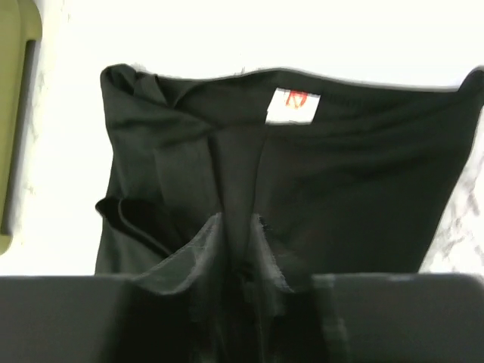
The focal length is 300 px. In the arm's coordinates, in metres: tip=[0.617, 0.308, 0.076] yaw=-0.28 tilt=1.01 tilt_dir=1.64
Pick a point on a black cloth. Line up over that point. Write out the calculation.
Black cloth: at (349, 189)
Where the gripper would land: (269, 218)
Gap right in the picture ≈ 0.048 m
Gap up in the picture ≈ 0.017 m
Picture right, in the arm's axes = (cos(yaw), sin(yaw)) = (cos(-0.28), sin(-0.28)) = (0.961, -0.276)
Picture up, in the arm's axes = (-sin(yaw), cos(yaw)) = (0.276, 0.961)
Move = gap right × picture right + gap up × picture up = 0.048 × (0.961, -0.276) + 0.017 × (0.276, 0.961) = (0.051, 0.003) m
Goal = tip + move = (0.617, 0.308) + (0.051, 0.003) = (0.668, 0.311) m
Distance to move = √(0.051² + 0.003²) = 0.051 m
Lined up before the move (within 0.02 m)? 0.051 ≥ 0.02, so no
